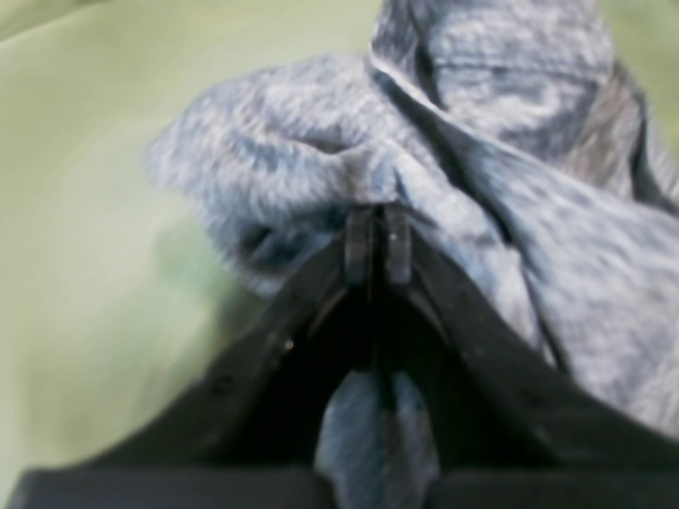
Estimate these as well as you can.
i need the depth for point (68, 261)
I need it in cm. approximately 14.3 cm
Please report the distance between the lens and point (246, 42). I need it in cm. approximately 17.2 cm
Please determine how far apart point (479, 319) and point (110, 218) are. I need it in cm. approximately 13.5 cm
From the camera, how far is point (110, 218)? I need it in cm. approximately 14.7 cm
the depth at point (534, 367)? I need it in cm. approximately 5.9 cm
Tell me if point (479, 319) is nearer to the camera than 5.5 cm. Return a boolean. false
